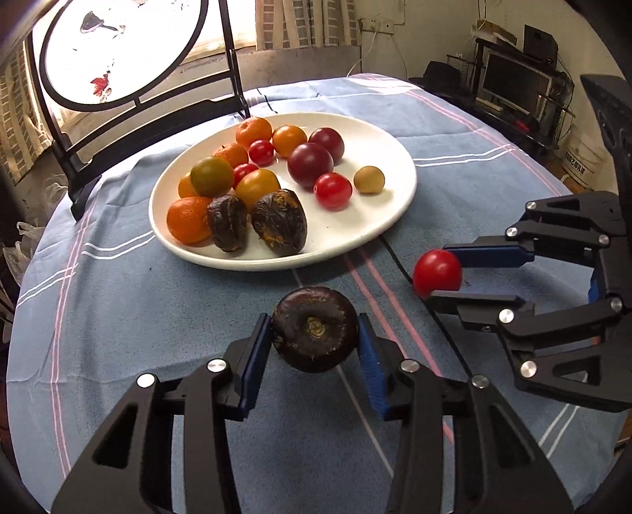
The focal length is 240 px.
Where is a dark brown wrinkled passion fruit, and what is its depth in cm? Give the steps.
Position in the image: (227, 213)
Opposite edges: (227, 195), (227, 252)
Apparent size = 252 - 195 = 57 px
Real size ≈ 3.8 cm
Distance = focal length * real size / apparent size = 240 * 3.8 / 57 = 16.0 cm
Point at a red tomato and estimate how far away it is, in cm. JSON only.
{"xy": [437, 268], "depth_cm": 11.9}
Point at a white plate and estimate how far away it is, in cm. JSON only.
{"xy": [334, 234], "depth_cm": 18.1}
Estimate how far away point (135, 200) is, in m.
0.253
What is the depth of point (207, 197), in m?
0.176
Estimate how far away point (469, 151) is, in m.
0.277
